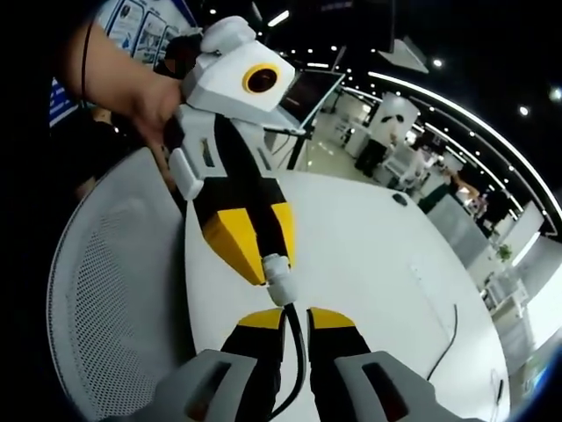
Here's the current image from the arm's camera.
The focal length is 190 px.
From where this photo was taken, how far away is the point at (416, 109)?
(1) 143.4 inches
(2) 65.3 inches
(1)
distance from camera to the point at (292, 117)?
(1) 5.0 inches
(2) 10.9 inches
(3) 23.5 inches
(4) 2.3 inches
(3)
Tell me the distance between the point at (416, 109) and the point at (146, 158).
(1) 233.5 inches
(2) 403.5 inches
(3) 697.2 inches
(1)
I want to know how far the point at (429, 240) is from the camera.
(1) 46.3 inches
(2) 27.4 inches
(2)
